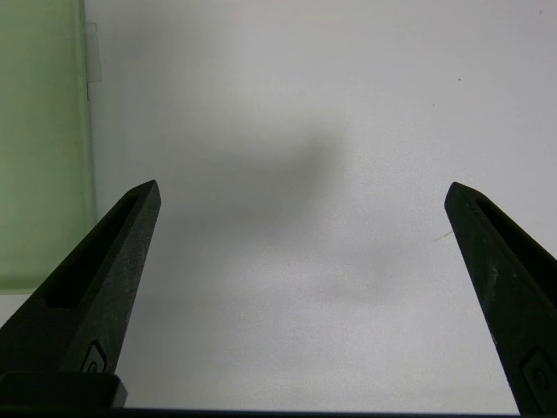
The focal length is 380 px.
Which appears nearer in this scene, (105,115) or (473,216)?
(473,216)

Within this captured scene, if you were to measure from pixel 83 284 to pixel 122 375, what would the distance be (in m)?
0.159

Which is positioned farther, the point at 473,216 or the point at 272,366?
the point at 272,366

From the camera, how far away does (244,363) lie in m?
0.214

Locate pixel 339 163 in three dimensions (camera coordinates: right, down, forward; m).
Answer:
(0.034, -0.026, 0.212)

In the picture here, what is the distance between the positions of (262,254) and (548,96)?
0.617 ft

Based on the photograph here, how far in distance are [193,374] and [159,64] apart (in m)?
0.174

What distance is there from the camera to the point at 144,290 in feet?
0.681

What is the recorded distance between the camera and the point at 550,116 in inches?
8.68

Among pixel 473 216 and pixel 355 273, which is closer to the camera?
pixel 473 216

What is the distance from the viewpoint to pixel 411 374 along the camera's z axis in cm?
22.1

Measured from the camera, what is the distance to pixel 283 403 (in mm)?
217

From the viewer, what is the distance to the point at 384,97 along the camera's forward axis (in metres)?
0.213

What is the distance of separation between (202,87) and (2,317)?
6.63 inches

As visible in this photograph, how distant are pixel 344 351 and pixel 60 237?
0.172 meters

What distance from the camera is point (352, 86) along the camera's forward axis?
0.211 meters

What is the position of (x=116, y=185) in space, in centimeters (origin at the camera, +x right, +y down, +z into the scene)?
(-8.8, -1.3, 20.3)

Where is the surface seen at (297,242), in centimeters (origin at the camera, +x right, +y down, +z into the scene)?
(1.0, 1.9, 21.3)

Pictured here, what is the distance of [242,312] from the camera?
212mm

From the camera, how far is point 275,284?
213mm
